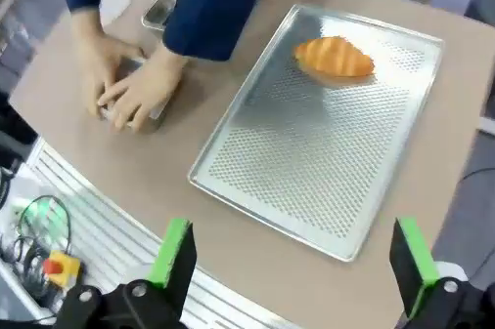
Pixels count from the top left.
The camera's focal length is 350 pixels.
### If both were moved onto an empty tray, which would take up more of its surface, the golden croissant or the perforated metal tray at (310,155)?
the perforated metal tray

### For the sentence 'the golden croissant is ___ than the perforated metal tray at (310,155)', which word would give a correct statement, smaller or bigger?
smaller

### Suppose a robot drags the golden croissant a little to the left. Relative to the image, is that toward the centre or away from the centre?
toward the centre

